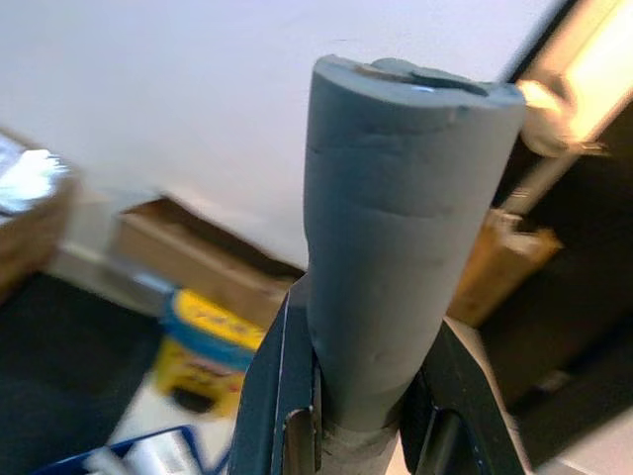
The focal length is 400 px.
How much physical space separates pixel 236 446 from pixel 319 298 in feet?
0.09

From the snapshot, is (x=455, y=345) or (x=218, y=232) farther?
(x=218, y=232)

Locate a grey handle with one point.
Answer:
[396, 238]

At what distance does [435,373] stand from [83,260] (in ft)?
3.40

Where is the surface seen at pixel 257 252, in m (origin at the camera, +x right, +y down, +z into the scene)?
(-0.122, 0.039, 0.846)

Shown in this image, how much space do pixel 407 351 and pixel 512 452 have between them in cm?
2.3

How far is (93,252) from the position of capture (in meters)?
0.92

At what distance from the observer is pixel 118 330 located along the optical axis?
95.2 cm

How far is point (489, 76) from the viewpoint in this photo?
71.4 cm

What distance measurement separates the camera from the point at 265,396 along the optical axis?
0.06m

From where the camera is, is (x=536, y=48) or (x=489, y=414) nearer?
(x=489, y=414)

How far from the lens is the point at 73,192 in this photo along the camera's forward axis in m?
0.86

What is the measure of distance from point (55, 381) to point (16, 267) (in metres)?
0.26

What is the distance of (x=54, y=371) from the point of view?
827mm

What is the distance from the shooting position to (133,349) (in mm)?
934

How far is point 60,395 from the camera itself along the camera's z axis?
807mm

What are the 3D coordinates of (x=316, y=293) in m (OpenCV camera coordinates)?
(0.000, 0.010, 0.065)
